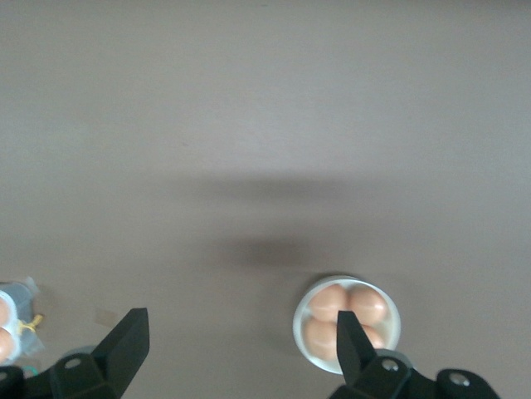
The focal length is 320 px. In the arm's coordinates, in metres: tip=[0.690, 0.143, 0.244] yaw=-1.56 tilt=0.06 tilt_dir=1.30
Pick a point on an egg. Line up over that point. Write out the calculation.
Egg: pixel (330, 299)
Spot straight below the gripper: (268, 228)
Gap right in the picture ~ 0.072 m
Gap up in the picture ~ -0.074 m
Picture right, in the arm's axes = (cos(yaw), sin(yaw)) = (cos(-1.56), sin(-1.56)) = (0.011, -1.000)
Picture up, in the arm's axes = (-sin(yaw), cos(yaw)) = (1.000, 0.011)
Move = gap right * picture right + gap up * picture up = 0.072 * (0.011, -1.000) + (-0.074) * (1.000, 0.011) = (-0.073, -0.073) m
Goal = tip + move = (0.690, 0.143) + (-0.073, -0.073) = (0.617, 0.070) m
Distance to move = sqrt((-0.073)**2 + (-0.073)**2) = 0.103 m
Lined up before the move (within 0.02 m)? 0.103 >= 0.02, so no
